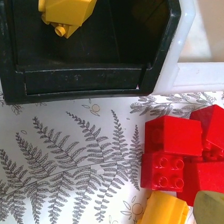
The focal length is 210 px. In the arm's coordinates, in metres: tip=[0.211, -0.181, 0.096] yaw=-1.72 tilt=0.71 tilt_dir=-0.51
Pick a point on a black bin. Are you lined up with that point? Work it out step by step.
Black bin: pixel (75, 79)
Where the gripper would land if lowered vertically: (62, 188)
Gap right in the image ≈ 0.002 m
Gap up in the image ≈ 0.078 m
Image right, in the arm's axes = (cos(yaw), sin(yaw)) = (cos(-1.72), sin(-1.72)) = (-0.149, -0.989)
Image up, in the arm's axes = (-sin(yaw), cos(yaw)) = (0.989, -0.149)
Move = gap right * image right + gap up * image up = 0.002 * (-0.149, -0.989) + 0.078 * (0.989, -0.149) = (0.077, -0.014) m
Target = tip + move = (0.211, -0.181) + (0.077, -0.014) = (0.288, -0.195) m
Length of the move = sqrt(0.077^2 + (-0.014)^2) = 0.078 m
Lined up (within 0.02 m)? 0.078 >= 0.02, so no
